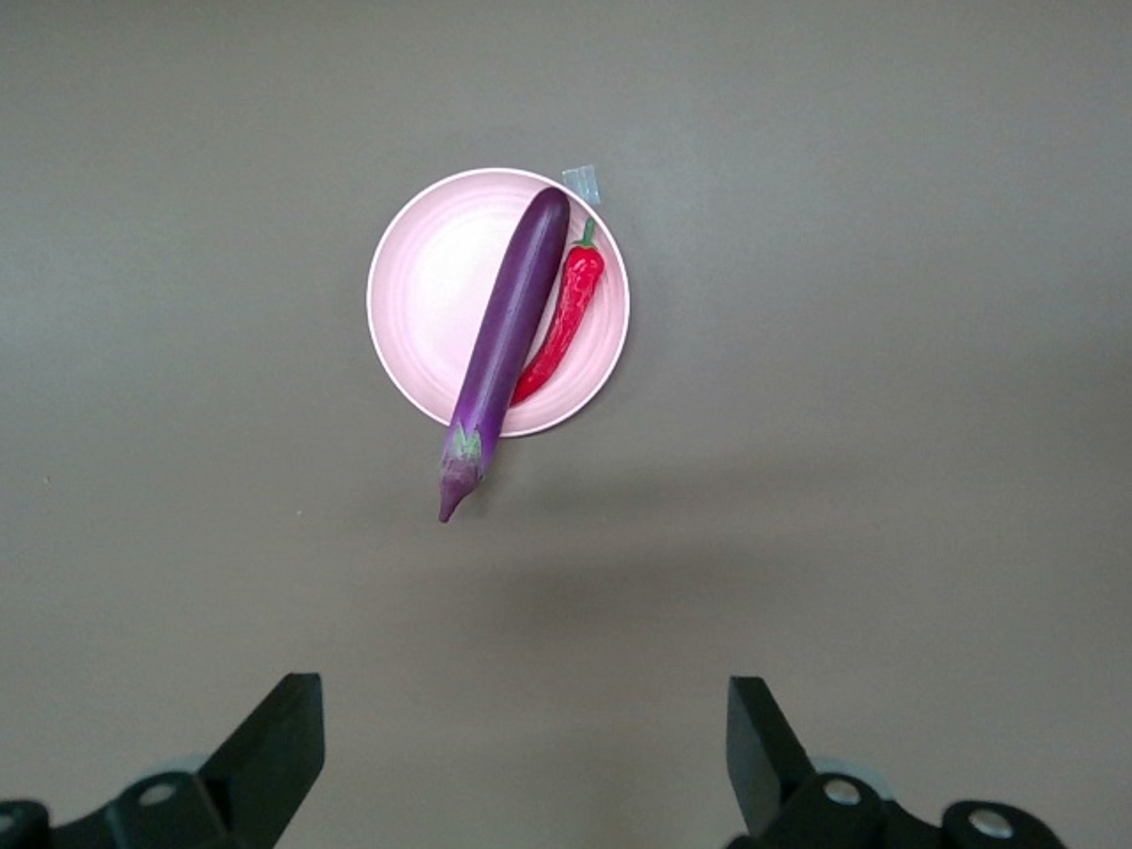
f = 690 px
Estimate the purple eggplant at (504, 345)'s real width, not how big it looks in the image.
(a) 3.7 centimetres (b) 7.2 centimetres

a

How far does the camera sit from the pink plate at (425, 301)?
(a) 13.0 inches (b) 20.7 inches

b

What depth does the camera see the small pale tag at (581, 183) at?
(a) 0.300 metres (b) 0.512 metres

b

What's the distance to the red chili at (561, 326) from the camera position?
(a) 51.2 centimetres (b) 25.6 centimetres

a

